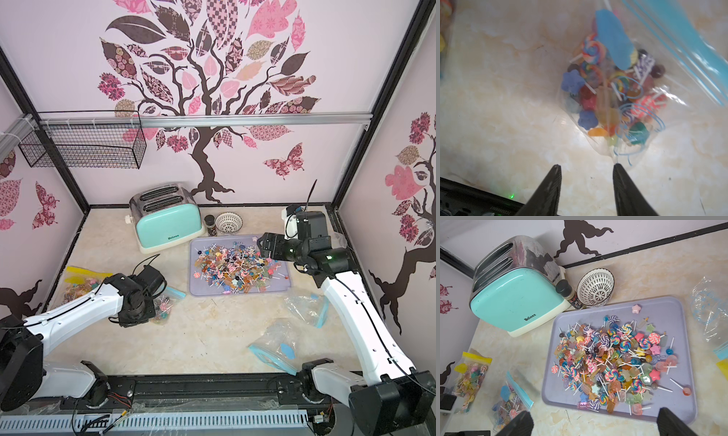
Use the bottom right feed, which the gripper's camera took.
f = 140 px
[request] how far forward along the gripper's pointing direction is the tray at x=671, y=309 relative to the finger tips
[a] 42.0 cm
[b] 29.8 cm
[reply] [b]
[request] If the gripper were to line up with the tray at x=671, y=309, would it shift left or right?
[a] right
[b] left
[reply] [a]
